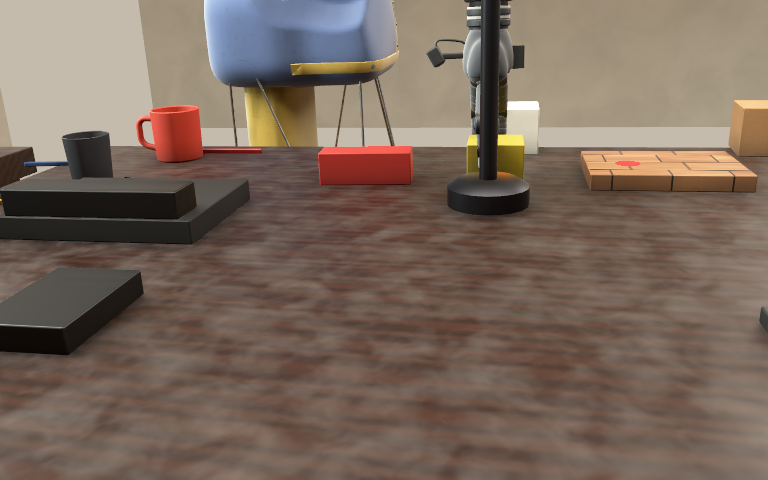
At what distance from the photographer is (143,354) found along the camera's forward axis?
1.927 feet

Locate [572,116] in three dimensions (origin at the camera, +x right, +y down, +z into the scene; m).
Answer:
(1.457, -0.955, 5.522)

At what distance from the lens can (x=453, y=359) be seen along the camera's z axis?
562 millimetres

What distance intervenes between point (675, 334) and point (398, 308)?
237 mm

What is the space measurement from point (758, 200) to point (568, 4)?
15.489 feet

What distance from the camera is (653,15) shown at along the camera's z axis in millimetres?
5192

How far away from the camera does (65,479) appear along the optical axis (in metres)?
0.436

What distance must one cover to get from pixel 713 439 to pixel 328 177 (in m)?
0.734

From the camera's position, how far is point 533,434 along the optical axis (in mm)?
464

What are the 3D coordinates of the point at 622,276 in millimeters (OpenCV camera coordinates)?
(237, 36, 711)

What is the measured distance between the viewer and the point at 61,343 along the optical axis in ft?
1.921

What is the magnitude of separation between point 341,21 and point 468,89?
4.054 meters

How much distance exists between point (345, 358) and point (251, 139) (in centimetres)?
134.0

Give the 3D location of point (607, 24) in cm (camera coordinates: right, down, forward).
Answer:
(164.7, -158.8, 526.5)

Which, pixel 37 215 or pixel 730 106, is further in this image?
pixel 730 106

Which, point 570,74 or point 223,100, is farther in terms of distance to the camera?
point 223,100

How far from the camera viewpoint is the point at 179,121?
4.113ft

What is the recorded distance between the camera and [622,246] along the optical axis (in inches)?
31.22

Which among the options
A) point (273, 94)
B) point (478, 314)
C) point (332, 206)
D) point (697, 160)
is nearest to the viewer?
point (478, 314)

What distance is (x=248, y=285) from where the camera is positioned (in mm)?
721

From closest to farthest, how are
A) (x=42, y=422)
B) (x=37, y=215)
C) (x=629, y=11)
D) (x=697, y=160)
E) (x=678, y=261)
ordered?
(x=42, y=422) < (x=678, y=261) < (x=37, y=215) < (x=697, y=160) < (x=629, y=11)

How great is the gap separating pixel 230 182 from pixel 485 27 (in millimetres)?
407

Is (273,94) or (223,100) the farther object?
(223,100)
